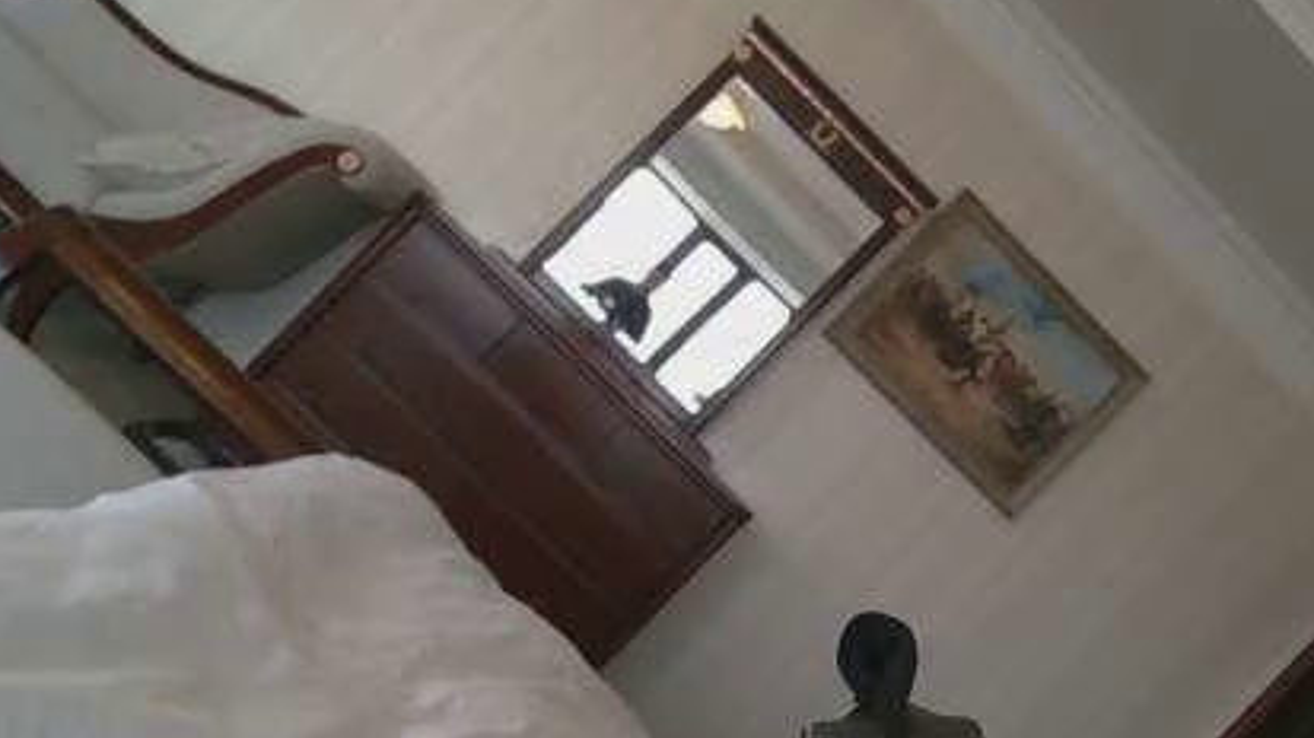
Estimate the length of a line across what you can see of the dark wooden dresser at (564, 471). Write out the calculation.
Actual span ≈ 111.9 cm
Edge pixels: (334, 283), (689, 574)
Span in pixels = √((689 − 334)² + (574 − 283)²) = 459 px
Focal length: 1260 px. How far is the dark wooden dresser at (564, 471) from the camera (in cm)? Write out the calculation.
Distance from the camera = focal length × actual span ÷ span in pixels = 1260 × 111.9 ÷ 459 = 307.2 cm
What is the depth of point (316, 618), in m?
1.086
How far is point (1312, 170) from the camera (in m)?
3.176
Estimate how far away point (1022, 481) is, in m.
3.737
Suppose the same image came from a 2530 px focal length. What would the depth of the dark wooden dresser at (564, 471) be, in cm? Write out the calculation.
Distance from the camera = focal length × actual span ÷ span in pixels = 2530 × 111.9 ÷ 459 = 616.8 cm
